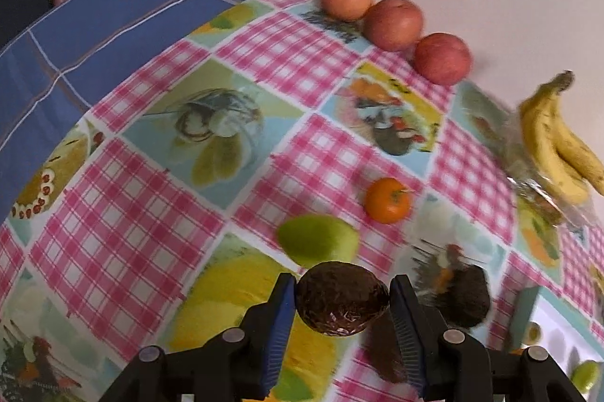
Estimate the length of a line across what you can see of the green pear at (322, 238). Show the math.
Physical span ≈ 5.1 cm
Opposite edges: (279, 245), (358, 233)
Apparent span = √((358 - 279)² + (245 - 233)²) = 80 px
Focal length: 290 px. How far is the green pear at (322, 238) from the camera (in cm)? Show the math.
Depth = focal length · physical span / apparent span = 290 · 5.1 / 80 = 18.5 cm
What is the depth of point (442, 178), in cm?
27.1
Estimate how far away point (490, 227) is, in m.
0.270
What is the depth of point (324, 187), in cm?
22.5
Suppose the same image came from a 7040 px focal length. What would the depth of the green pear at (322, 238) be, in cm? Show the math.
Depth = focal length · physical span / apparent span = 7040 · 5.1 / 80 = 448.8 cm
